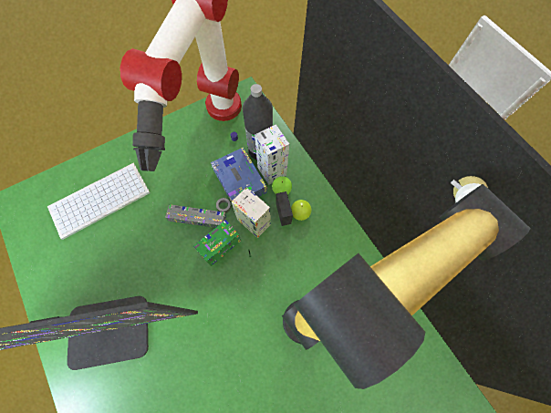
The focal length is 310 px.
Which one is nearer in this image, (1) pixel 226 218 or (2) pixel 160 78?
(2) pixel 160 78

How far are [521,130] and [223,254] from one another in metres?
2.399

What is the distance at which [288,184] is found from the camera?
1012mm

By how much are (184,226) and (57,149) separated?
1694 millimetres

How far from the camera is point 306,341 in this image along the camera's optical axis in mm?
751

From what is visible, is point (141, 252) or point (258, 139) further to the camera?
point (141, 252)

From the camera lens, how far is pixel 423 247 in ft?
1.303

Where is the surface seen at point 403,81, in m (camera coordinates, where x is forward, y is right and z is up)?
(0.883, 0.365, 0.356)

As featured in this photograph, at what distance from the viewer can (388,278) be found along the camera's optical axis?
33.9cm

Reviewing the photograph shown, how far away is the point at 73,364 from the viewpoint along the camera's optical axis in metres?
0.863

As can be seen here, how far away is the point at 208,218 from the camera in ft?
3.235

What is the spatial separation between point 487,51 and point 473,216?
1445 millimetres

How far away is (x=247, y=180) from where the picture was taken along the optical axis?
101.3 cm

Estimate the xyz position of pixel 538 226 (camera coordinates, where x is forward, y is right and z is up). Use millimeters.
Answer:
(734, 625, -48)

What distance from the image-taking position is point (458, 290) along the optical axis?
1.153 m

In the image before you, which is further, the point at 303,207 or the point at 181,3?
the point at 303,207

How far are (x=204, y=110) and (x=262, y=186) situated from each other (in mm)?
411
